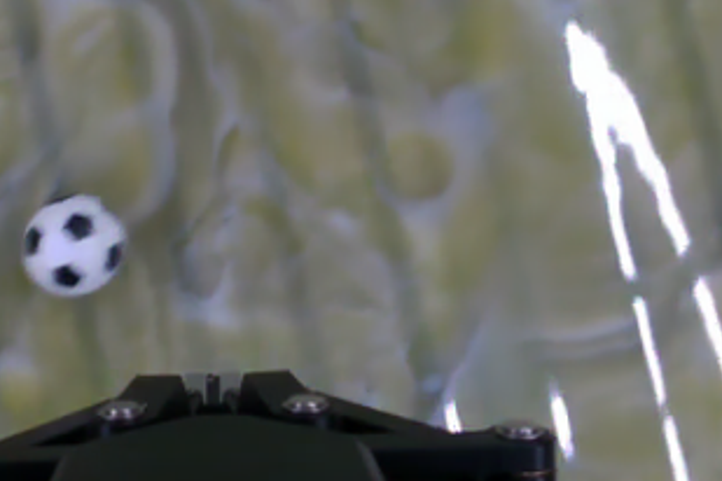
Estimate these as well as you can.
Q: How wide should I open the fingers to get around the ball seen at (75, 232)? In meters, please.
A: 0.035 meters
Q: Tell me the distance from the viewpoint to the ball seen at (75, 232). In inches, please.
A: 14.5 inches
